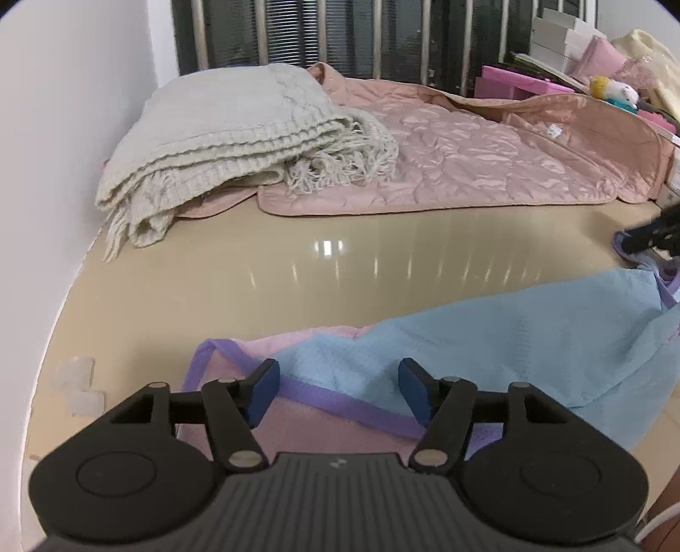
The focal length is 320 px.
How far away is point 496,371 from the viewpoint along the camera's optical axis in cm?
15.9

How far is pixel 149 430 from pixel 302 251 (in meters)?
0.202

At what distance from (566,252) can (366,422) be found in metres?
0.246

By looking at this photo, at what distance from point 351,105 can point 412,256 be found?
21.48 inches

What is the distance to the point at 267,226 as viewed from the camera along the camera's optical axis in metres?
0.284

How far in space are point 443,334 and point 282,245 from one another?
0.150 metres

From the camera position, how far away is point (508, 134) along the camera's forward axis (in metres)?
0.499

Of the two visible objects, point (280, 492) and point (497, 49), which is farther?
point (497, 49)

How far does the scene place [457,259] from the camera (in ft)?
0.788

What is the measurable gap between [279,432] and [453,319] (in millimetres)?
120

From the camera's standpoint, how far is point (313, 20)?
523mm

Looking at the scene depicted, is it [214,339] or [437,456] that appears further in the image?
[214,339]

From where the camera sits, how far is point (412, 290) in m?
0.217

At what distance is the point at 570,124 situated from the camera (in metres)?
0.481

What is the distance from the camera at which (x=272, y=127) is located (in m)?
0.288

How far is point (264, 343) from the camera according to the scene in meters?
0.186

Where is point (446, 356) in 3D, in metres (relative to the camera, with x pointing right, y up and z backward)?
(0.059, -0.037, -0.168)

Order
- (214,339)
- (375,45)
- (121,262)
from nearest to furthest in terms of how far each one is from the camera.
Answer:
1. (214,339)
2. (121,262)
3. (375,45)

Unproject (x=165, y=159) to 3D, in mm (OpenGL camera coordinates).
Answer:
(-168, 126, -258)

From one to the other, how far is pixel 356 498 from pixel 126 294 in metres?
0.253

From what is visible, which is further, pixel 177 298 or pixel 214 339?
pixel 177 298

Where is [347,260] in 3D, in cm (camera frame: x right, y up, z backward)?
(0.6, 2.2, -24.3)

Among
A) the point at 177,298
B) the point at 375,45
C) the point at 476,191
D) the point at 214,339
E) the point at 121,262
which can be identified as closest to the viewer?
the point at 214,339
